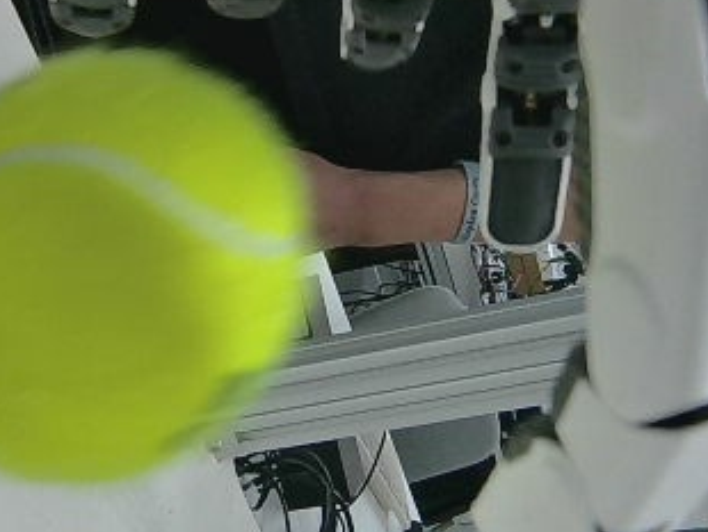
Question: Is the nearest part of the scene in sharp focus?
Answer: No, it's blurry

Question: Distance of the spot at pixel 71,179 from the lens in millimeters? Digits only.
Answer: 128

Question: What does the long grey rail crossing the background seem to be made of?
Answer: Metal, probably aluminium

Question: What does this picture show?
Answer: A bright yellow-green tennis ball is close to the camera beside robotic fingers, with a person's arm, a metal rail and cables behind.

